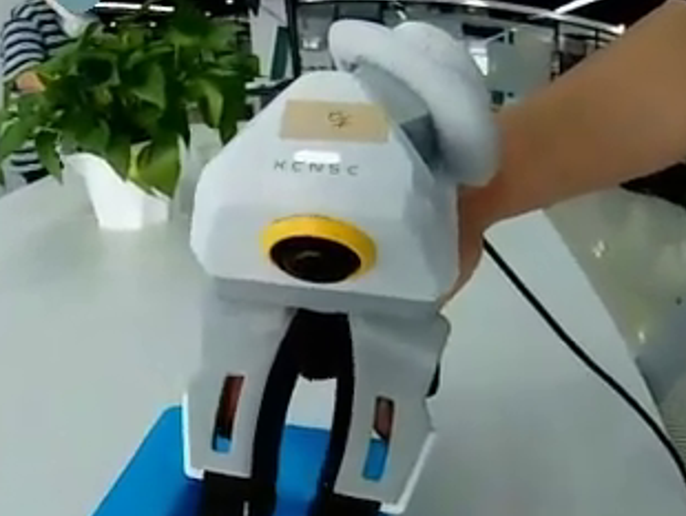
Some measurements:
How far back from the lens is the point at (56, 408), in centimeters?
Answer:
28.0 cm.
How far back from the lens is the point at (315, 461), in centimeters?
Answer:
21.2 cm.
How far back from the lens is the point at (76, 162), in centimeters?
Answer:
57.6 cm.
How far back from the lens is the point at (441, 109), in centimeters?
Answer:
11.5 cm.
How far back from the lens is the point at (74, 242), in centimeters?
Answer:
59.2 cm.
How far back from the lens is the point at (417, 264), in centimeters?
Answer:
11.9 cm.
